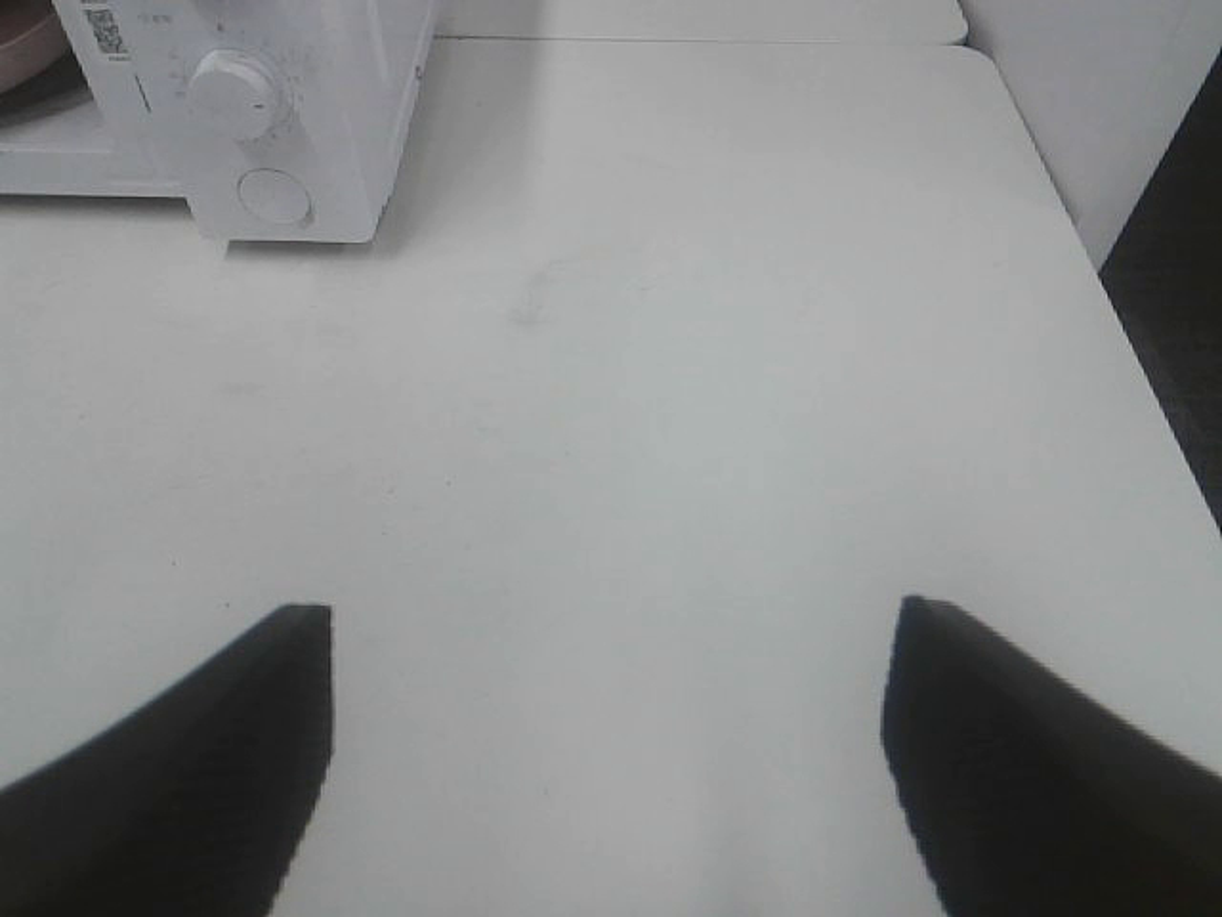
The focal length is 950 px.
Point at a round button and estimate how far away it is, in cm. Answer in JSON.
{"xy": [273, 195], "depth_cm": 48.9}
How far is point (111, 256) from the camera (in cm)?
52.7
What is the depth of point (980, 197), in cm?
57.4
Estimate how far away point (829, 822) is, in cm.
33.8
